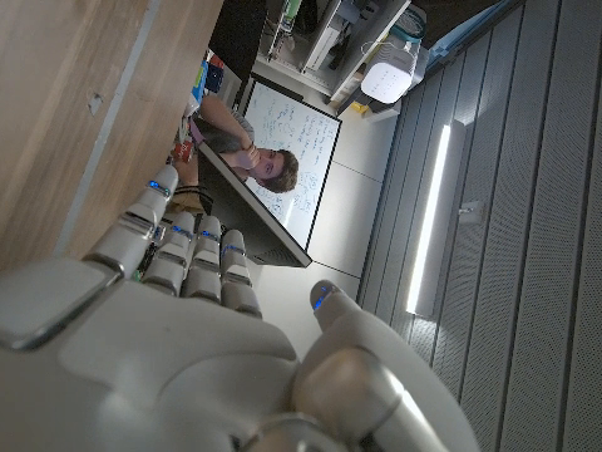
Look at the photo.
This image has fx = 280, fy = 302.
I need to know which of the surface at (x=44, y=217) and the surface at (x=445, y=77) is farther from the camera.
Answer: The surface at (x=445, y=77), I'd say.
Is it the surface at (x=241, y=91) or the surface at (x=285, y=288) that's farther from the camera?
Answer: The surface at (x=285, y=288) is the farther one.
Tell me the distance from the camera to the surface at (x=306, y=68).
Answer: That's 2.11 m.
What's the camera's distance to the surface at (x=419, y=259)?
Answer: Maybe 1.92 m.
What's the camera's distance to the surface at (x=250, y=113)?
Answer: The depth is 1.94 m.
